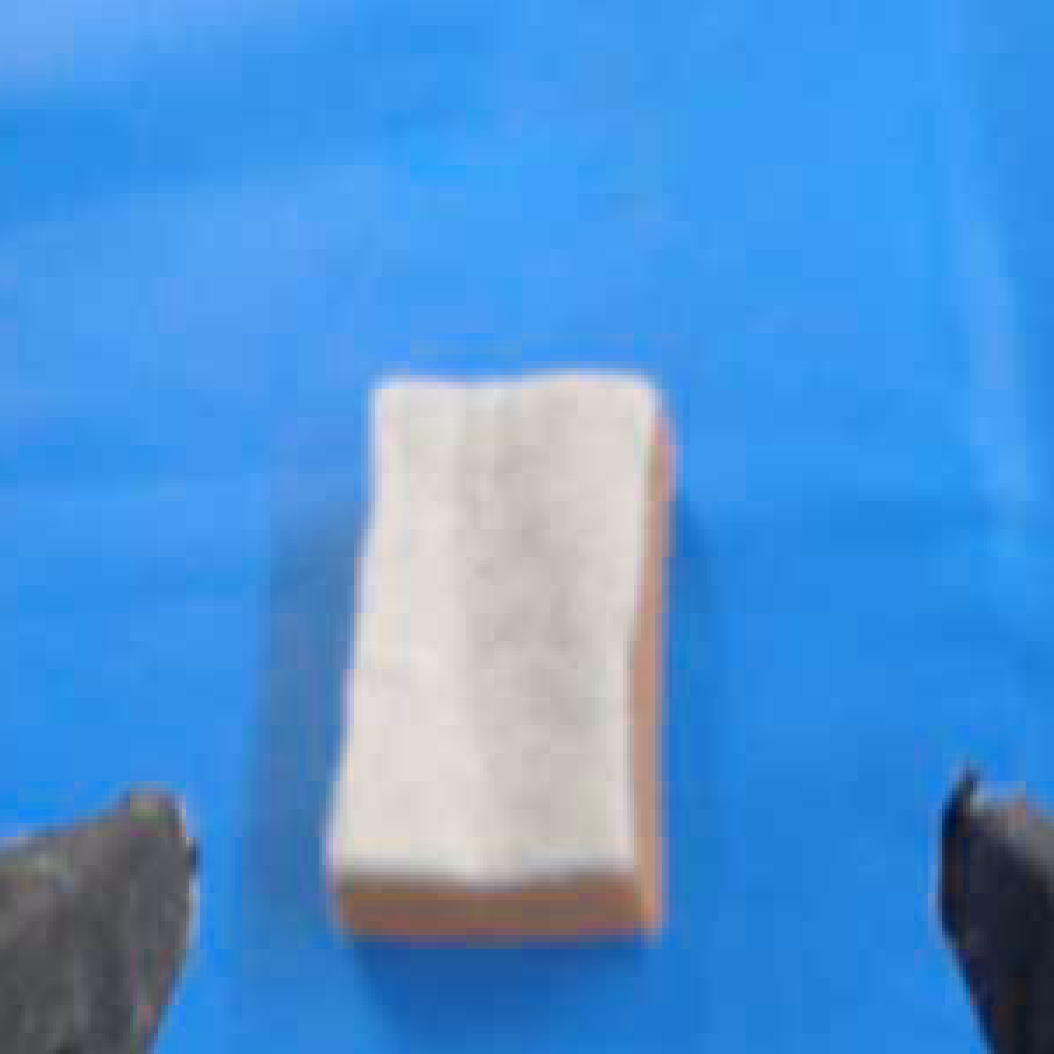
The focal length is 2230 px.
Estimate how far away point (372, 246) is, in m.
0.491
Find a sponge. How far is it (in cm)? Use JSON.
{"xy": [495, 814], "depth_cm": 38.9}
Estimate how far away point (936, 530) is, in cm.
44.2
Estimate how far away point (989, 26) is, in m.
0.508
